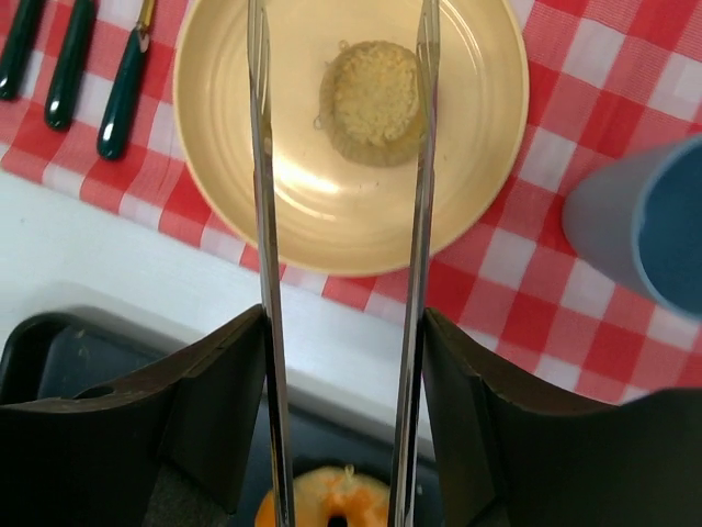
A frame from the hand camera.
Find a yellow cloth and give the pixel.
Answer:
I don't see any yellow cloth in this image.
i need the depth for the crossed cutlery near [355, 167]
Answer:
The camera can't see the crossed cutlery from here.
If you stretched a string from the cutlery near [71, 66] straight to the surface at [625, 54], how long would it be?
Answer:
33.4 centimetres
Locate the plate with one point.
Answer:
[242, 177]
